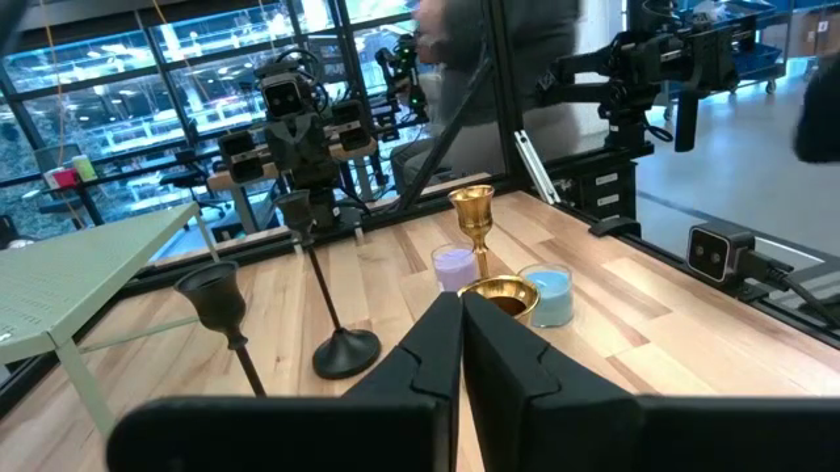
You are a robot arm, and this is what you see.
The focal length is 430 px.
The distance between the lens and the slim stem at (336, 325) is 0.417 meters.
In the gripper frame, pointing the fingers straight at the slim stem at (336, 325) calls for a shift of 0.096 meters left and 0.166 meters down.
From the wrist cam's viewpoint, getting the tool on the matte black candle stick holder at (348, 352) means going down.
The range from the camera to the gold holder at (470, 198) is 0.287 meters.
